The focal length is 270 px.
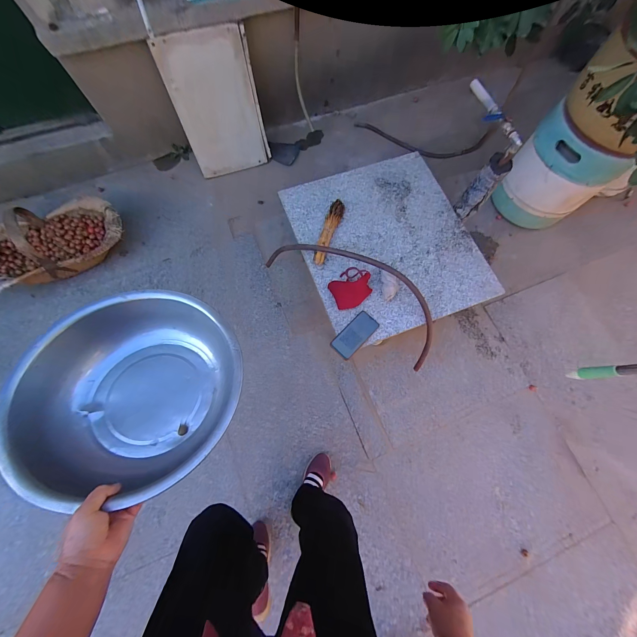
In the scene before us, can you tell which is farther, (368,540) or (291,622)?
(368,540)

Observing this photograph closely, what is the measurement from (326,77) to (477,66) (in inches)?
39.79

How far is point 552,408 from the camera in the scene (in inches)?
49.06

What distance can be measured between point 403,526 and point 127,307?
4.058ft

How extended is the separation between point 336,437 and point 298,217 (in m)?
0.912

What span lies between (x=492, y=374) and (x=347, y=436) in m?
0.741

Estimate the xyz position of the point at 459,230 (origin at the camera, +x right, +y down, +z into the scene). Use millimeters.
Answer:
(532, -331, 1036)

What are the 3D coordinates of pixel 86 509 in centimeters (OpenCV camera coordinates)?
(-32.2, 26.5, 38.0)

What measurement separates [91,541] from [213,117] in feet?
5.737

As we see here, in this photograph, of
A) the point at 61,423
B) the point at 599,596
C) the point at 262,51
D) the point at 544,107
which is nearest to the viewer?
the point at 61,423

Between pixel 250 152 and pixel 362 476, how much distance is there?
71.26 inches

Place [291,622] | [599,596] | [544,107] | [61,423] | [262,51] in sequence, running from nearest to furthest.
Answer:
[291,622], [61,423], [599,596], [262,51], [544,107]

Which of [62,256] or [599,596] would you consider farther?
[62,256]

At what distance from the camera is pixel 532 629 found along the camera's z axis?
3.385 feet

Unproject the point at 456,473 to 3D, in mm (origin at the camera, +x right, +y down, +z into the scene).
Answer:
(584, 656, 1164)

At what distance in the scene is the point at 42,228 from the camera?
150.5 cm

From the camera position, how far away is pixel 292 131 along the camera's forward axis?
5.716ft

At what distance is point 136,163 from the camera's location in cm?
173.4

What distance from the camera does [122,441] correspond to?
55.5 cm

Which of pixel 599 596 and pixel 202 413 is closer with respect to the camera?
pixel 202 413

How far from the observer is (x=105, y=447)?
0.536m

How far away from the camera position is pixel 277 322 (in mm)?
1350

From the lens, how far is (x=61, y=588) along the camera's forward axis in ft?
1.068
